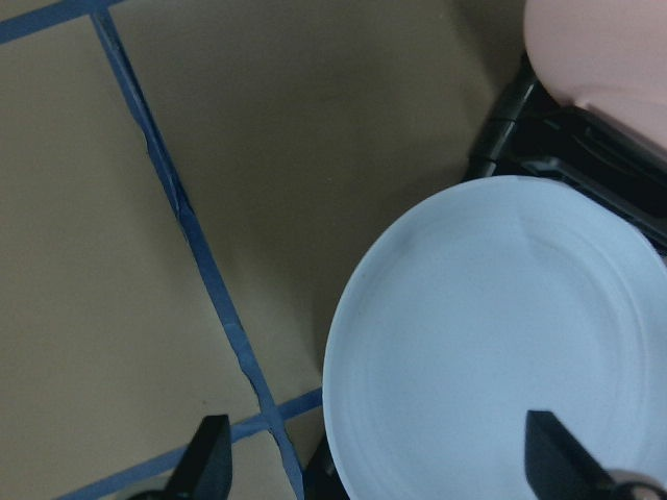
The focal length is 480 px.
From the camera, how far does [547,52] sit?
209mm

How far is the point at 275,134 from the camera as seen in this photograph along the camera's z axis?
0.260m

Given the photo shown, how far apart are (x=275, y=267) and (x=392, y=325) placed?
0.071m

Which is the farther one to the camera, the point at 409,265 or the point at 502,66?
the point at 502,66

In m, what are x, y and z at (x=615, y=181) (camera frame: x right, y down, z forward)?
(0.135, -0.034, 0.233)

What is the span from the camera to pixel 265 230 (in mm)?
264

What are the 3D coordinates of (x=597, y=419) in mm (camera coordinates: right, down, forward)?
(146, 94, 270)

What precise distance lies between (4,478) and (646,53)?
0.362m

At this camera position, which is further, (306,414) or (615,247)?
(306,414)

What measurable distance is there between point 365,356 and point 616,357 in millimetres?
144

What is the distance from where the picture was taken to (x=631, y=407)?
0.265 metres

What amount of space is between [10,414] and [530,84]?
323mm

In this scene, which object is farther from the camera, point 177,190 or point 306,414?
point 306,414

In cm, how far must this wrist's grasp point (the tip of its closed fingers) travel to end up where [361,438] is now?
8.7

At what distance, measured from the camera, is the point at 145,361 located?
263 millimetres

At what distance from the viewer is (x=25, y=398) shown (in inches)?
10.13

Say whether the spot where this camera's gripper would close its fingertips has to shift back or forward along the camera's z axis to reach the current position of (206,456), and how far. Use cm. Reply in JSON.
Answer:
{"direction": "back", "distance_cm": 3.8}

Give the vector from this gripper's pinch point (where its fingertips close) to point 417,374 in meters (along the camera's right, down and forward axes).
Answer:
(0.031, 0.008, 0.099)

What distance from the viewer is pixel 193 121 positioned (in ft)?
0.833

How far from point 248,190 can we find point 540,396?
0.653 feet

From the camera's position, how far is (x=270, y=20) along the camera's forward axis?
254mm

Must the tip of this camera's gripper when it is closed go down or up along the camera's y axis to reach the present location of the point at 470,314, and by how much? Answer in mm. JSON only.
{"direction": "up", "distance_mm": 24}

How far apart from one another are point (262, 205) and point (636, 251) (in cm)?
19.5

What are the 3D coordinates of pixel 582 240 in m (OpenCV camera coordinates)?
(0.128, -0.006, 0.251)

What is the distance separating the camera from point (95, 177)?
0.251 meters
